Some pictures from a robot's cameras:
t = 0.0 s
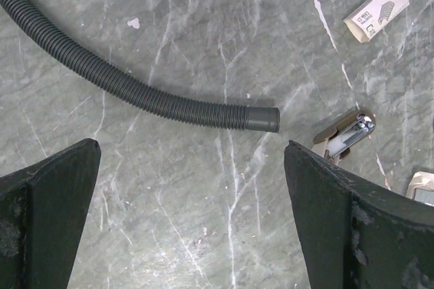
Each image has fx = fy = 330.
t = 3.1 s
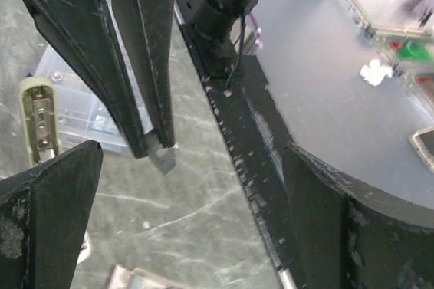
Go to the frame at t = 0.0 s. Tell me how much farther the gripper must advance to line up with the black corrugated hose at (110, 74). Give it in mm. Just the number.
141
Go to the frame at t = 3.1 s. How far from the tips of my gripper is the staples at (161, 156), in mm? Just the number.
14
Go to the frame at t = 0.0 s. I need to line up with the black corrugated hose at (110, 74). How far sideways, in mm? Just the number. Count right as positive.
-84
